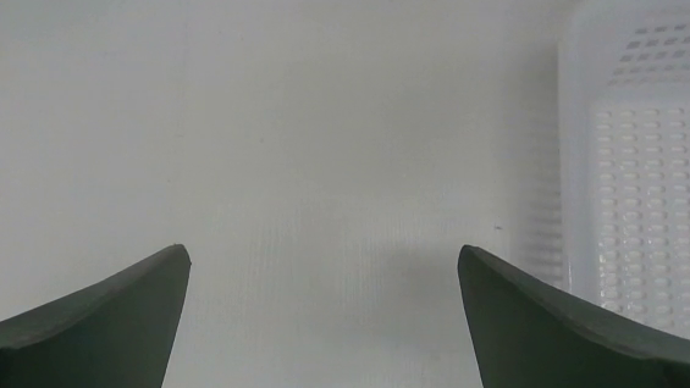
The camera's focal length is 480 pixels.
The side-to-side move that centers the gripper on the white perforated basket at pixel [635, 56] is 20.9 centimeters to the right.
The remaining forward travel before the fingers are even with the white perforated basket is 19.2 centimeters.
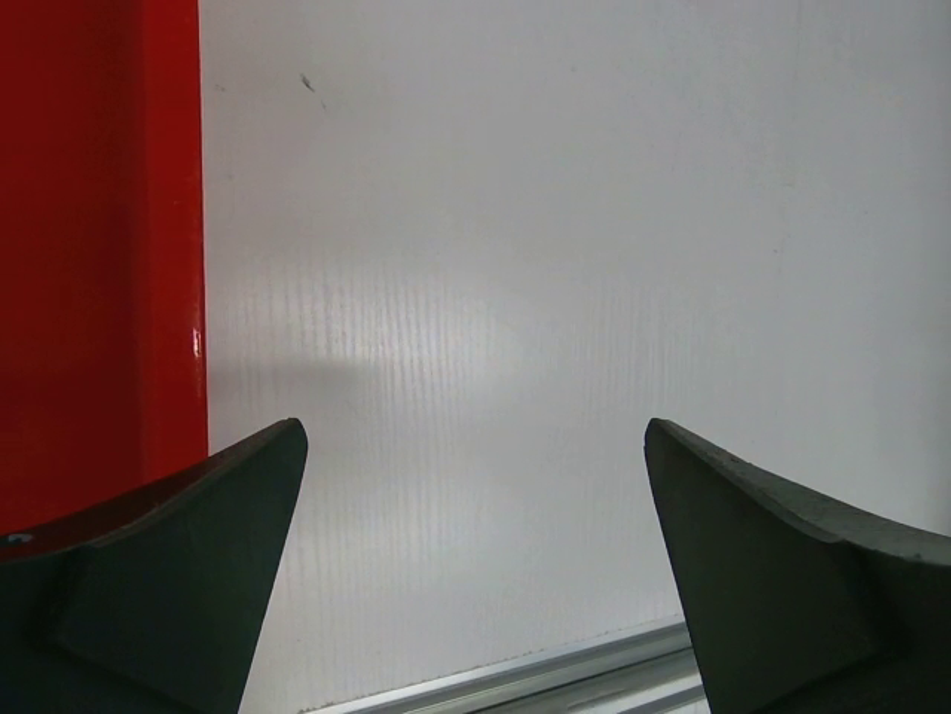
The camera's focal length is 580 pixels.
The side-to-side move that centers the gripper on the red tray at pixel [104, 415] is 12.5 centimeters to the left.
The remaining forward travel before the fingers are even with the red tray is 4.1 centimeters.
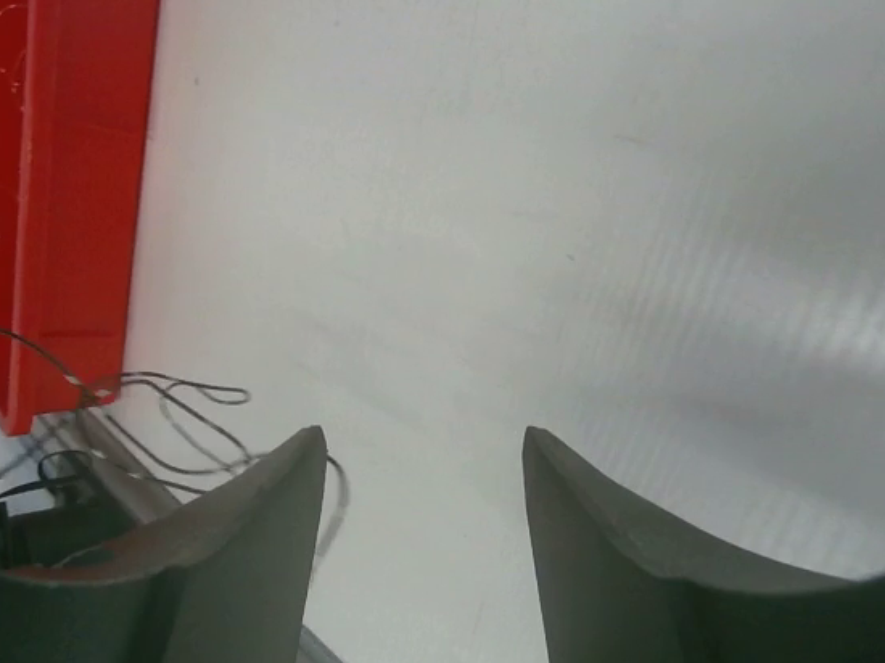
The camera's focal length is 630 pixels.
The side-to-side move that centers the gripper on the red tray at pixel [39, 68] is 22.9 centimeters to the left.
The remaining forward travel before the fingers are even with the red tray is 29.7 centimeters.
